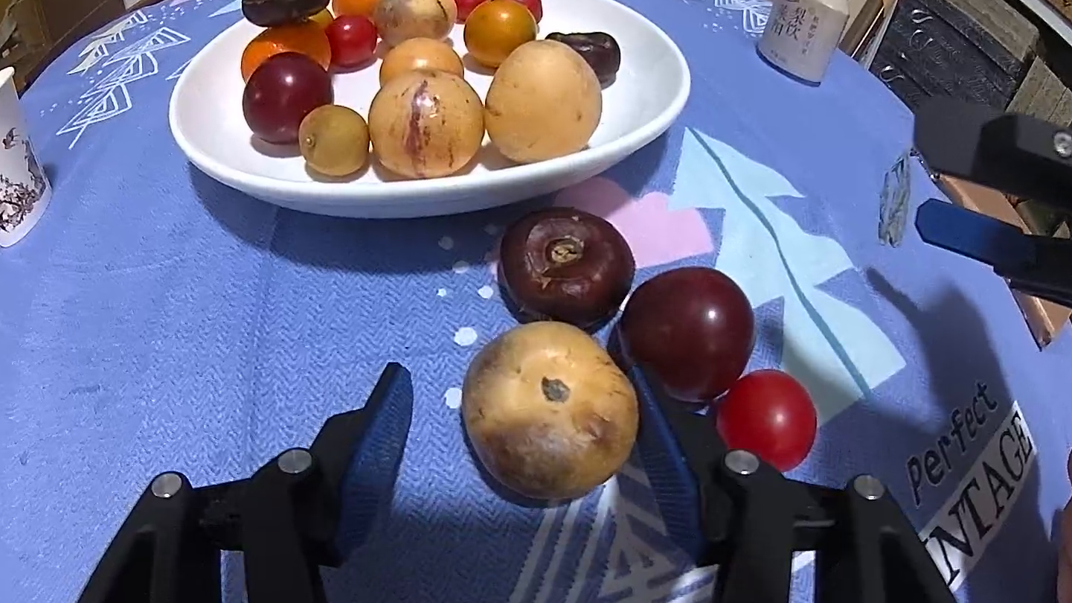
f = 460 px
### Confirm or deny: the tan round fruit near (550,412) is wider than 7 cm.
No.

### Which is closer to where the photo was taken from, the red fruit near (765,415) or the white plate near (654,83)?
The red fruit, by the look of it.

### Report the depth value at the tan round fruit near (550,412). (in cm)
Somewhere near 9.6 cm.

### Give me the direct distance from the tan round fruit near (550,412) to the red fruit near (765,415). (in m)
Roughly 0.059 m in a straight line.

